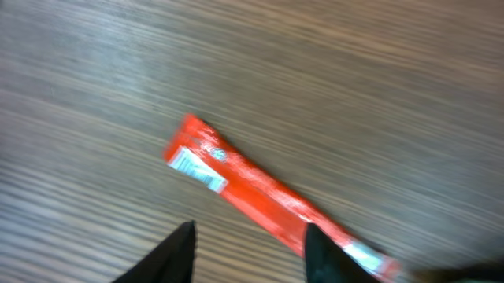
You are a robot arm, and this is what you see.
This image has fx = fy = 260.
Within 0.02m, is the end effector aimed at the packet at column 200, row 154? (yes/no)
No
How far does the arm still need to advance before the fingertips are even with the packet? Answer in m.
It's 0.070m.
